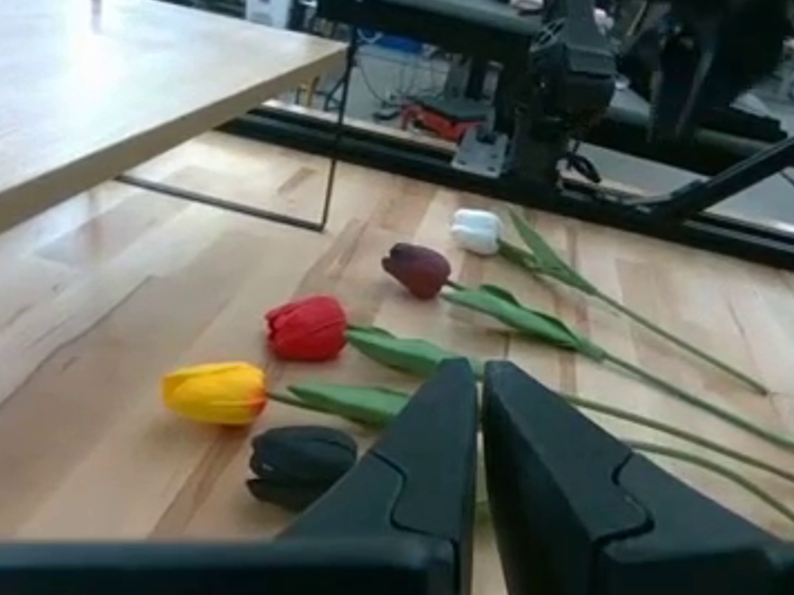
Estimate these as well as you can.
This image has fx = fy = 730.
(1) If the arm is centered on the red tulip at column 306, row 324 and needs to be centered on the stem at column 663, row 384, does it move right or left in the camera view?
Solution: right
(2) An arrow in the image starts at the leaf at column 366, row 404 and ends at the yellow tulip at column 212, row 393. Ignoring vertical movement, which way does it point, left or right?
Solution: left
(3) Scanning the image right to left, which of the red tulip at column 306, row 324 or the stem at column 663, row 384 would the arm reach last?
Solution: the red tulip
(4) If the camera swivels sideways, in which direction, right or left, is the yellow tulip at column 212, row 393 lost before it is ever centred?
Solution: right
